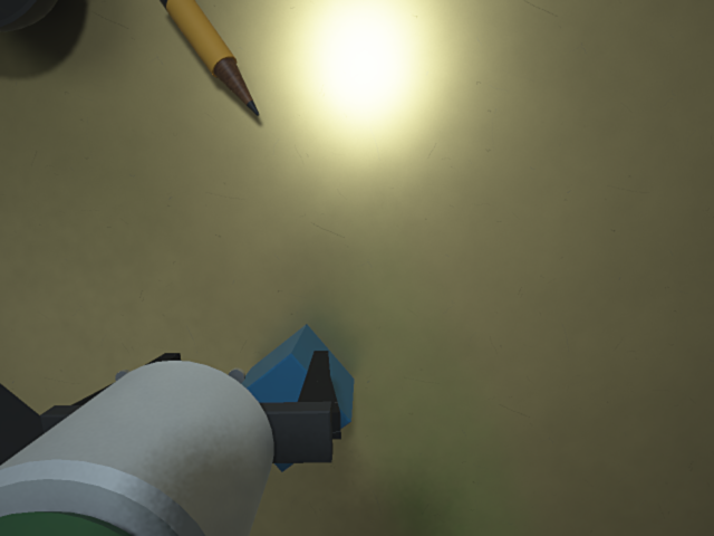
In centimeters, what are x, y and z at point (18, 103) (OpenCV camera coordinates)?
(-22.9, -11.1, 23.0)

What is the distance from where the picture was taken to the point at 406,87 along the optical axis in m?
0.22

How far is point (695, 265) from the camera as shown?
236mm

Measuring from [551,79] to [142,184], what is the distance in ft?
0.93

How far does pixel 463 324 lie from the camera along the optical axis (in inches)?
9.72

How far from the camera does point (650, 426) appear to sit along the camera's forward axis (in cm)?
25.6

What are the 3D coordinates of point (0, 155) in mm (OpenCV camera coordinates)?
(-247, -78, 236)

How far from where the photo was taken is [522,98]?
22.2 cm

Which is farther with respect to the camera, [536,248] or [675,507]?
[675,507]

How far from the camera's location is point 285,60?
0.728 feet

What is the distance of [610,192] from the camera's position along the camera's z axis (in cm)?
23.0

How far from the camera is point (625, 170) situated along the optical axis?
0.746ft

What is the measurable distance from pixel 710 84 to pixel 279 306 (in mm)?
320

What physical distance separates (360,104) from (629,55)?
17.4 cm

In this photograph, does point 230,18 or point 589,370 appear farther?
point 589,370

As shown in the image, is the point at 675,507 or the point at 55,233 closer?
the point at 55,233

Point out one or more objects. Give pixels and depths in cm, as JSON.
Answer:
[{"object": "marker", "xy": [209, 46], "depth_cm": 20.5}]

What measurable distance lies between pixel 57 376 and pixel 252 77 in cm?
26.6
